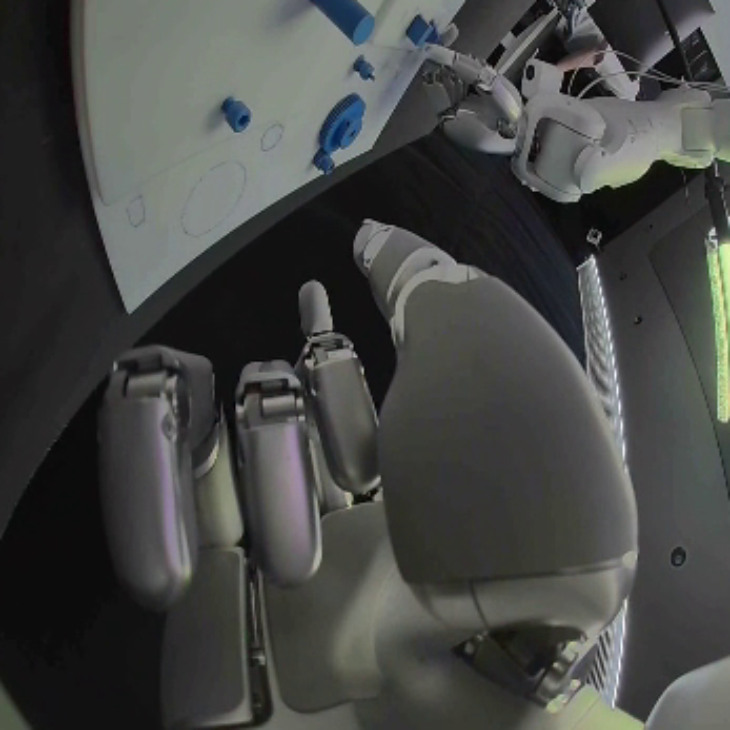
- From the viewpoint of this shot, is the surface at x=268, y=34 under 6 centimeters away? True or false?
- false
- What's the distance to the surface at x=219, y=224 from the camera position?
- approximately 22.9 centimeters
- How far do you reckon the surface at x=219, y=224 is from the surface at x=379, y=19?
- approximately 19.7 centimeters
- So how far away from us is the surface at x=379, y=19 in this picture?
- approximately 16.0 centimeters
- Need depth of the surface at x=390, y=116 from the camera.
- approximately 37.4 centimeters
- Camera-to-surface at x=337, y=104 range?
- approximately 23.0 centimeters
